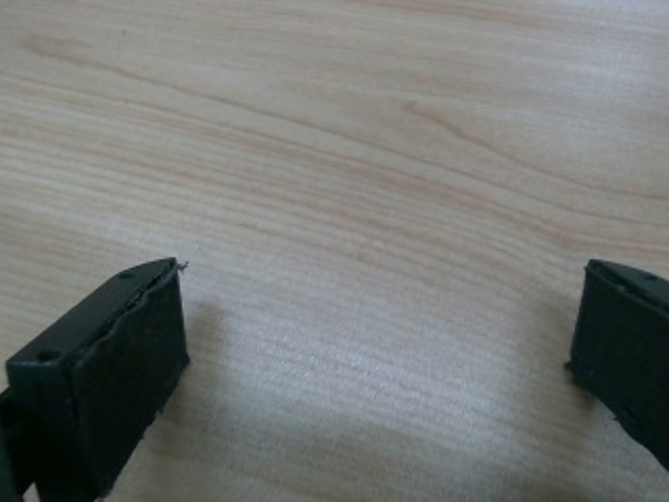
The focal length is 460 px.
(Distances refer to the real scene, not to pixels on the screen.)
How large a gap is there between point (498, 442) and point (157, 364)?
6.7 cm

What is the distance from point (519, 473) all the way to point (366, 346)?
39 millimetres

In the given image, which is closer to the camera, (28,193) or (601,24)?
(28,193)

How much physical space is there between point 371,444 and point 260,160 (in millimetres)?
74

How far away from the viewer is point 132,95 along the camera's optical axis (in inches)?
5.07

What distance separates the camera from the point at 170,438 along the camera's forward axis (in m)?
0.092

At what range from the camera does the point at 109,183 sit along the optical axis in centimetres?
11.7

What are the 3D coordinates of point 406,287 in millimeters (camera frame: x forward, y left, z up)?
(104, -17, -8)

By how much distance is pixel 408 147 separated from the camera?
0.393 ft

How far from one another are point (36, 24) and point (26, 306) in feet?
0.306

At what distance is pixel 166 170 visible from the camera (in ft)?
0.388

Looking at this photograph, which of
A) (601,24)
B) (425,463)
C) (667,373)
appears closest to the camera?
(667,373)

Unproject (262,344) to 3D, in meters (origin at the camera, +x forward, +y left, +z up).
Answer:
(0.100, 0.016, -0.020)

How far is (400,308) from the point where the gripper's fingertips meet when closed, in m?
0.013

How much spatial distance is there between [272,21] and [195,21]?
2.4cm

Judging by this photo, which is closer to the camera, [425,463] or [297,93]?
[425,463]

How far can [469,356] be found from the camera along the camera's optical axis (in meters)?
0.098

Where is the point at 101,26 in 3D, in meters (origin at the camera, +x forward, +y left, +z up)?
(0.140, 0.072, 0.069)

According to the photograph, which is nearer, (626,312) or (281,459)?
(626,312)

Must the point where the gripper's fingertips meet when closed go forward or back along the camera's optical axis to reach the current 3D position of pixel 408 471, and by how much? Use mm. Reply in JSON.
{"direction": "back", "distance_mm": 23}

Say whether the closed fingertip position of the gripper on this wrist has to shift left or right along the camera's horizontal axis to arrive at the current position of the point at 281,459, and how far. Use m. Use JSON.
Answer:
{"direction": "left", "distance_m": 0.021}

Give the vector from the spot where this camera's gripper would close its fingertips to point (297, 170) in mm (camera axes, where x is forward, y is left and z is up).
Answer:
(5, 20, 27)

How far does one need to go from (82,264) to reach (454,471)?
0.311 feet

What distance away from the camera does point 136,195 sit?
0.378 ft

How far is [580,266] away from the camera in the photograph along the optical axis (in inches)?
4.16

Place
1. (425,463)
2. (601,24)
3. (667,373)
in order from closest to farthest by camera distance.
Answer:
1. (667,373)
2. (425,463)
3. (601,24)

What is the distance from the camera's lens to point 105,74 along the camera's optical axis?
0.433 feet
